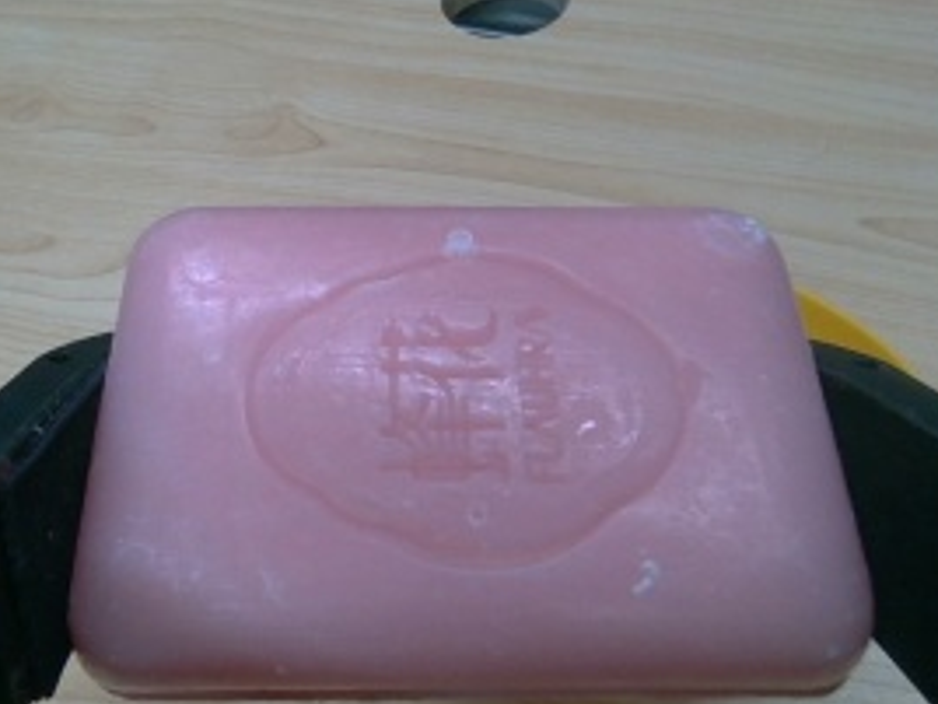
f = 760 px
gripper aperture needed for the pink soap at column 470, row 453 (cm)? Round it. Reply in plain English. The pink soap at column 470, row 453 is approximately 5 centimeters in width.
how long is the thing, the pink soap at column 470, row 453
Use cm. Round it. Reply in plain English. The true length of the pink soap at column 470, row 453, not its pixel size, is 7 centimeters.
